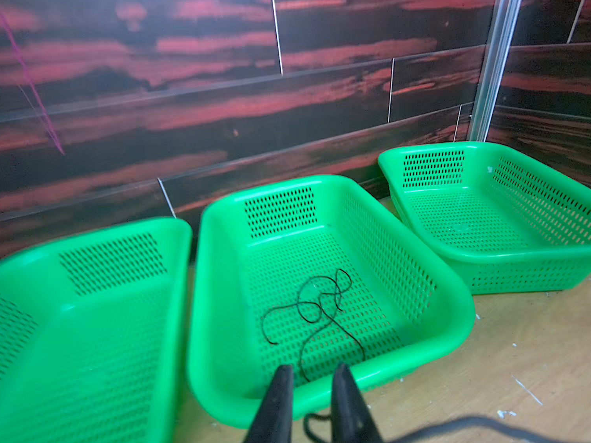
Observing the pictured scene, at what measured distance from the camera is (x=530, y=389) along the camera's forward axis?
25.3 centimetres

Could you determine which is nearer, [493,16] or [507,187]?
[507,187]

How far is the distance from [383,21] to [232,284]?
48.8 cm

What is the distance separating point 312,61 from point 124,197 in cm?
36.7

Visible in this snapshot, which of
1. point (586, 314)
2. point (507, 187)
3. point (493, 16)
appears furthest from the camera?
point (493, 16)

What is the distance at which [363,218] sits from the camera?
0.420 meters

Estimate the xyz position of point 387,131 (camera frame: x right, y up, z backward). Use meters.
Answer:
(0.203, 0.182, -0.569)

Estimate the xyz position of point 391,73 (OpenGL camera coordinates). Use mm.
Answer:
(189, 270, -511)

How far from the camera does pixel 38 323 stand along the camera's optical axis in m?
0.400

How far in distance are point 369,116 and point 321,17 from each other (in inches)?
7.33

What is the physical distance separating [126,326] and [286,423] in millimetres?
412

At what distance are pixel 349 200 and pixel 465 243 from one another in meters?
0.210

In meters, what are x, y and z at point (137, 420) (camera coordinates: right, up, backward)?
(-0.165, -0.195, -0.281)

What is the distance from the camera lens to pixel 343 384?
0.256ft

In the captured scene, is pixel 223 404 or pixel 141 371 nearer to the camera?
pixel 223 404

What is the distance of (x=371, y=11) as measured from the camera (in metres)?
0.448

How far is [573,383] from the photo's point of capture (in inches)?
9.88

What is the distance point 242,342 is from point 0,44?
416mm

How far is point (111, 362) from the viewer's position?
1.129ft

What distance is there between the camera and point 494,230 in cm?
45.9

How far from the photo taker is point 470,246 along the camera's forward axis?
1.415 ft

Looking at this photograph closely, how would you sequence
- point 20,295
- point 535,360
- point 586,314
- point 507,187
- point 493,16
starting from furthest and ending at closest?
point 493,16 → point 507,187 → point 20,295 → point 586,314 → point 535,360
